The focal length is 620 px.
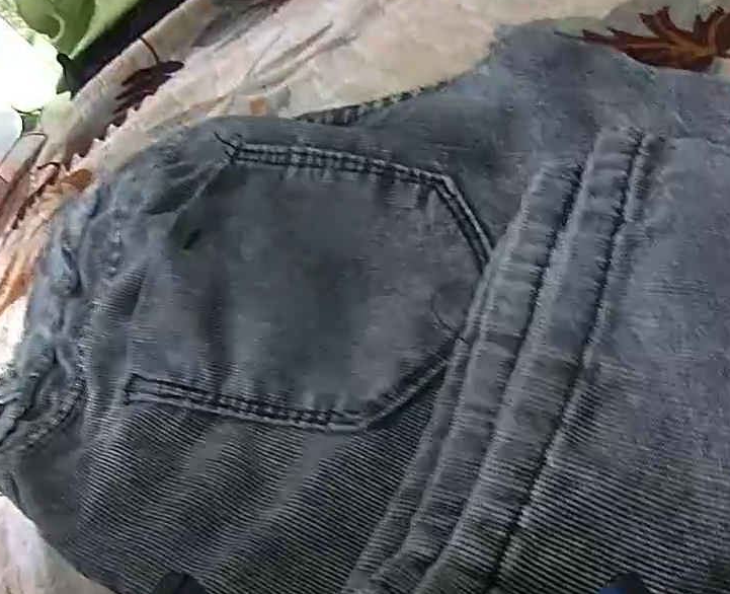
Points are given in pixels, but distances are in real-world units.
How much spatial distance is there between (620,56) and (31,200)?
499mm

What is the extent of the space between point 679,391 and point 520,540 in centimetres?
5.1

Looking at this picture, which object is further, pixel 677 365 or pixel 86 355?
pixel 86 355

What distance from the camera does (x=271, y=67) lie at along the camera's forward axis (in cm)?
41.4

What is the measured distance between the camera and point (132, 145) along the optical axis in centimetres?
44.2

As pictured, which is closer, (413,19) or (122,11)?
(413,19)

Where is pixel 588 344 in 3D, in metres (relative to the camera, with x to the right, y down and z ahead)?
(0.056, 0.011, 0.150)

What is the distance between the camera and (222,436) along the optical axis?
19.0 centimetres

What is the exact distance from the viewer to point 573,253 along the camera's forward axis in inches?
6.51

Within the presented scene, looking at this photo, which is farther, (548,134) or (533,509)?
(548,134)

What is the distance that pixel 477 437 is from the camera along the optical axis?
0.513ft

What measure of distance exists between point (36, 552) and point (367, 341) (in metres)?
0.196

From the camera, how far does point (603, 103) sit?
20.2 centimetres

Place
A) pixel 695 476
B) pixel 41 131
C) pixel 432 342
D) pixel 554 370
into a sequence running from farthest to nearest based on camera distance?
pixel 41 131 → pixel 432 342 → pixel 554 370 → pixel 695 476

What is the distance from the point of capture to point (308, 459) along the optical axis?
17.4 cm

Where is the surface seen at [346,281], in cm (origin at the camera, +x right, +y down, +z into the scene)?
(-0.6, -0.5, 20.7)

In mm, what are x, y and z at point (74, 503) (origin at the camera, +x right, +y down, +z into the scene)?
(-100, 66, 187)

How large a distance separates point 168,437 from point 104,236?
122 millimetres

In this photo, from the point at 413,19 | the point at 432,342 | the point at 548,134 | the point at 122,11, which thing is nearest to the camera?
the point at 432,342

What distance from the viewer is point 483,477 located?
0.145 metres

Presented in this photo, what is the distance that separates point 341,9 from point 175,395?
315 millimetres

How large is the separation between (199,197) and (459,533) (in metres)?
0.163

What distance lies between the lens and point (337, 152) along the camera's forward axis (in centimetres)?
23.7
